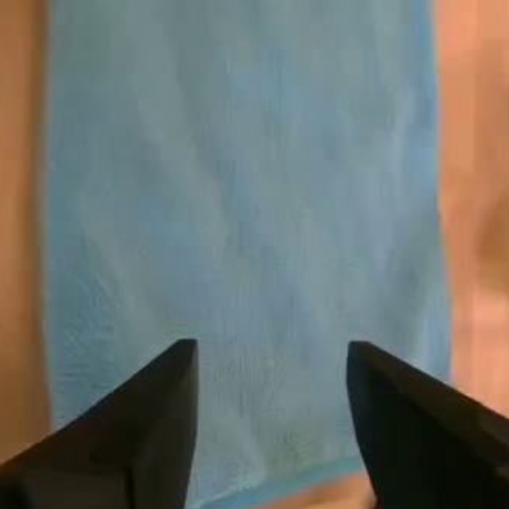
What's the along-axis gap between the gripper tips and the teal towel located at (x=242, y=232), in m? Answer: 0.067
